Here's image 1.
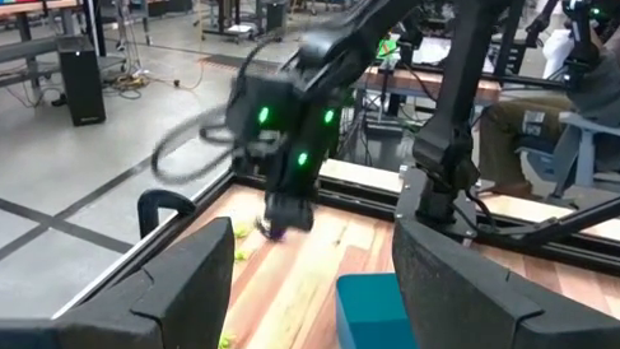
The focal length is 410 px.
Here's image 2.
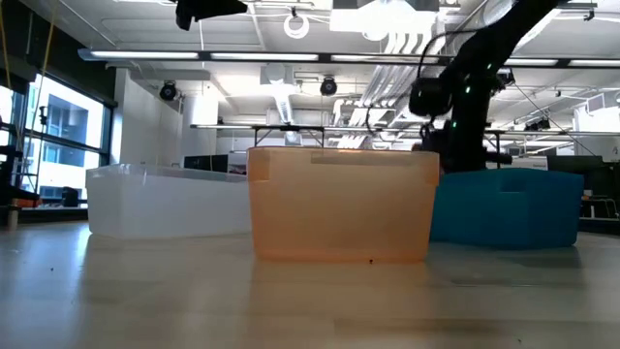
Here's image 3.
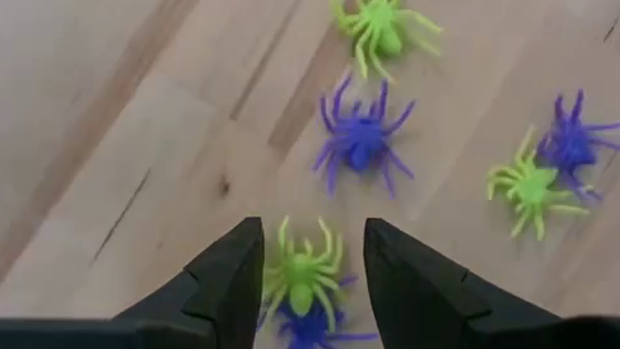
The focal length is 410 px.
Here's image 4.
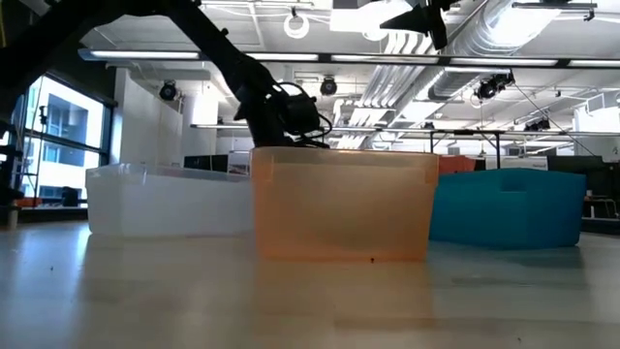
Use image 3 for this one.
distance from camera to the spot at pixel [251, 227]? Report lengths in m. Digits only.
0.10
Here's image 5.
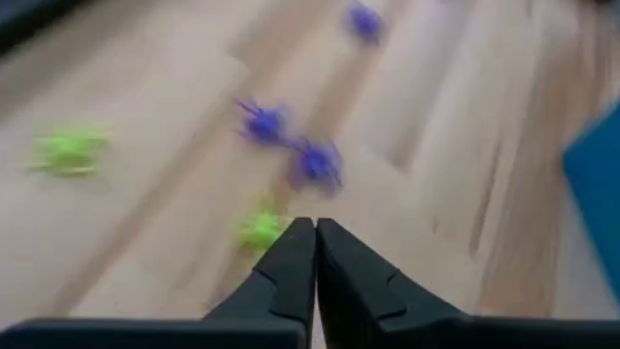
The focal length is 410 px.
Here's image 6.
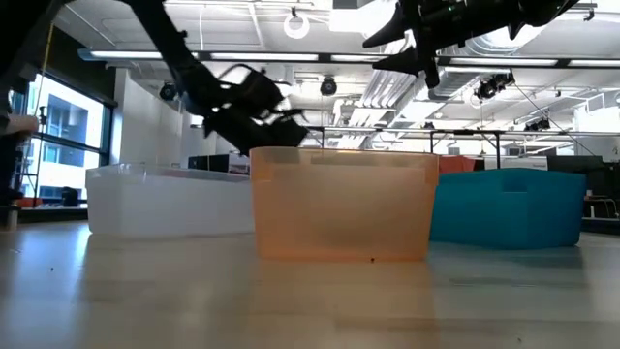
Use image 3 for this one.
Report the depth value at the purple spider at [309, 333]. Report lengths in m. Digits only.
0.12
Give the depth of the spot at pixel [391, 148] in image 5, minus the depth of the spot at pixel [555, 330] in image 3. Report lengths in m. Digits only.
0.18
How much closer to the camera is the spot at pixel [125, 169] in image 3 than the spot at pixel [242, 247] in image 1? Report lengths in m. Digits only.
0.52
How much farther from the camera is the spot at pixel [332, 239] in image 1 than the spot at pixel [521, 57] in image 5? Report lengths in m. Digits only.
0.34
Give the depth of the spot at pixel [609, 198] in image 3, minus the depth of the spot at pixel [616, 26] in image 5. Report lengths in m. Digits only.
-0.27
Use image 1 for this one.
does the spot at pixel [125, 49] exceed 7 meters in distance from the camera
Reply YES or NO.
NO.
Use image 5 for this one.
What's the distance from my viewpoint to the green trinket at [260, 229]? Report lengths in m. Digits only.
0.17
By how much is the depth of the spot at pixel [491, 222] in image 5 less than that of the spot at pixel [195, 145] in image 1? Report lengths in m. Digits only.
2.81
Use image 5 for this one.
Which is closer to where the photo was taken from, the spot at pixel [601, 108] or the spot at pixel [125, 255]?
spot at pixel [125, 255]
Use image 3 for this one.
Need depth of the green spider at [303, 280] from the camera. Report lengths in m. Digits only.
0.12
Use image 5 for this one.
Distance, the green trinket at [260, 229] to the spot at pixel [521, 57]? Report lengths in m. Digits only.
0.26
